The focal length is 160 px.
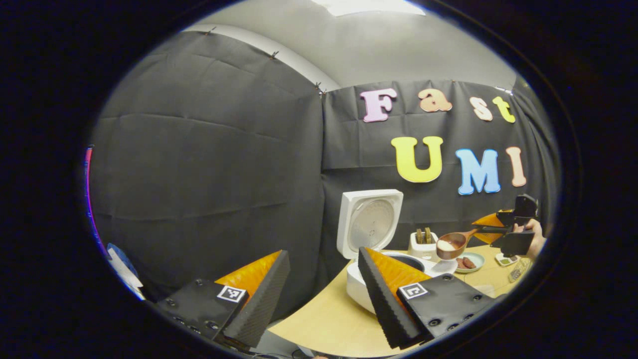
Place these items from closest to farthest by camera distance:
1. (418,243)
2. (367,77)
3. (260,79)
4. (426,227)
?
(418,243), (260,79), (426,227), (367,77)

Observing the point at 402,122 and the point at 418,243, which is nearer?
the point at 418,243

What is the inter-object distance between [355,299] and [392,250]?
0.605 meters

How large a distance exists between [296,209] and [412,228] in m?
0.753

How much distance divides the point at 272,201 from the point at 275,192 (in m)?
0.058

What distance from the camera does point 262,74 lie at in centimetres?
70.7

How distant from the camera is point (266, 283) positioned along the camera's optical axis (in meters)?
0.084

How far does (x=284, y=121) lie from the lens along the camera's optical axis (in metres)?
0.894

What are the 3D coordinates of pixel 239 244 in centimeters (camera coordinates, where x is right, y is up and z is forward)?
(-37.4, -32.7, 61.9)

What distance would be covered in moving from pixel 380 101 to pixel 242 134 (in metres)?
0.991

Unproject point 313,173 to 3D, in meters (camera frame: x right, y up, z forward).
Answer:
(-0.043, 0.068, 1.120)

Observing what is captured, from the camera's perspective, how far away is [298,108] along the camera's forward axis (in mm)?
1004

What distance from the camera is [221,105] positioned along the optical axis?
532 millimetres

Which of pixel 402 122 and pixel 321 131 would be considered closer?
pixel 402 122

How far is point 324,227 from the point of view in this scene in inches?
44.04

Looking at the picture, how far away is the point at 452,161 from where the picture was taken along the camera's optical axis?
744mm

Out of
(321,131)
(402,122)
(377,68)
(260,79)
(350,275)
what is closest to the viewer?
(350,275)

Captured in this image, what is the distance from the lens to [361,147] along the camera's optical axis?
104.9cm

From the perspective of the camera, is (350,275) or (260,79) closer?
(350,275)

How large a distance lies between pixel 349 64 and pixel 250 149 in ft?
8.943

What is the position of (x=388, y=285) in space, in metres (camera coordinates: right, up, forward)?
(0.044, -0.077, 0.075)

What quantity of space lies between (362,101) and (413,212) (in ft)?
3.229

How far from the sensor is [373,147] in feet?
3.308
